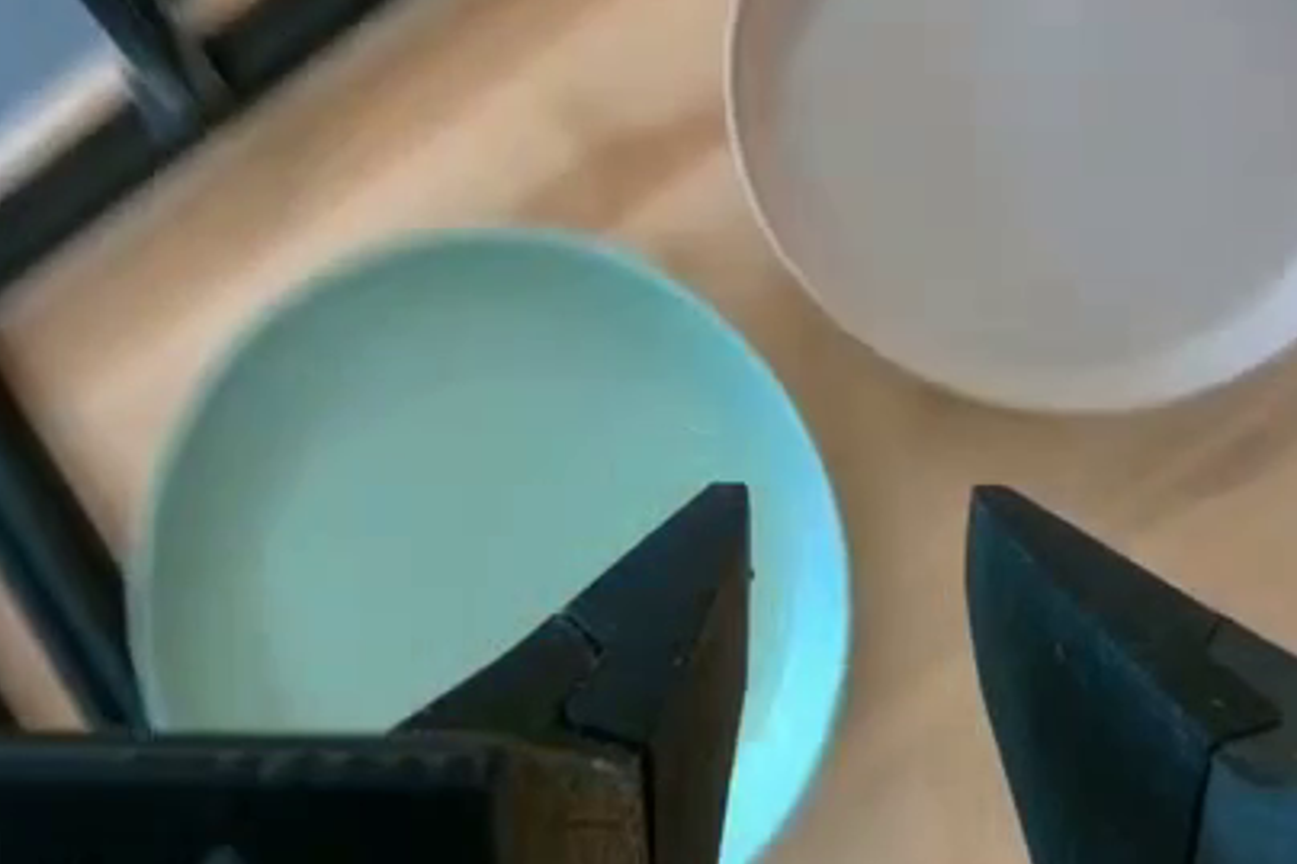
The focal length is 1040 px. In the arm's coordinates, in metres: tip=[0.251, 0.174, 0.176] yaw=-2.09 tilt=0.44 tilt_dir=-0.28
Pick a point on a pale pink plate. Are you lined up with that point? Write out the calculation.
Pale pink plate: at (1077, 72)
Where the gripper would land: (892, 470)
Error right in the picture ≈ 0.053 m
Error up in the picture ≈ 0.112 m
Picture right, in the arm's axes = (cos(yaw), sin(yaw)) = (cos(-2.09), sin(-2.09)) = (-0.496, -0.868)
Picture up, in the arm's axes = (-sin(yaw), cos(yaw)) = (0.868, -0.496)
Move = error right * picture right + error up * picture up = 0.053 * (-0.496, -0.868) + 0.112 * (0.868, -0.496) = (0.071, -0.102) m
New position = tip + move = (0.251, 0.174) + (0.071, -0.102) = (0.322, 0.072) m
Distance to move = sqrt(0.071^2 + (-0.102)^2) = 0.124 m
Lined up (within 0.02 m)? 0.124 >= 0.02, so no
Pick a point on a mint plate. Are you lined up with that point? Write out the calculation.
Mint plate: at (467, 473)
Where the gripper would land: (892, 470)
Error right in the picture ≈ -0.125 m
Error up in the picture ≈ -0.001 m
Picture right, in the arm's axes = (cos(yaw), sin(yaw)) = (cos(-2.09), sin(-2.09)) = (-0.496, -0.868)
Picture up, in the arm's axes = (-sin(yaw), cos(yaw)) = (0.868, -0.496)
Move = error right * picture right + error up * picture up = -0.125 * (-0.496, -0.868) + (-0.001) * (0.868, -0.496) = (0.061, 0.109) m
New position = tip + move = (0.251, 0.174) + (0.061, 0.109) = (0.312, 0.283) m
Distance to move = sqrt(0.061^2 + 0.109^2) = 0.125 m
Lined up (within 0.02 m)? 0.125 >= 0.02, so no
